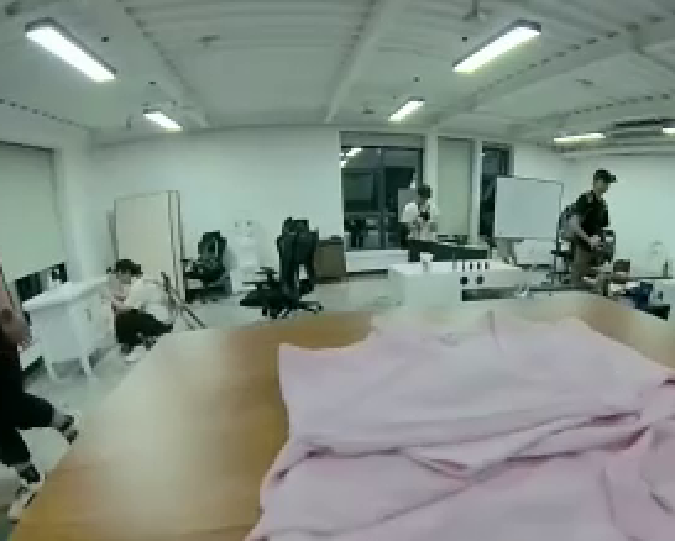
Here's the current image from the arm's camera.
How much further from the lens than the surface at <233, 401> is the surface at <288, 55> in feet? 11.8
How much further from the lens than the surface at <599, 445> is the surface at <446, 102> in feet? 17.5
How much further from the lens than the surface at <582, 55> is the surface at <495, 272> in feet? 3.4
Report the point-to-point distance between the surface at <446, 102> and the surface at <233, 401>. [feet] 19.9
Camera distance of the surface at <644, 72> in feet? 10.3
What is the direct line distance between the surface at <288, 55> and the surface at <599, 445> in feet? 14.9
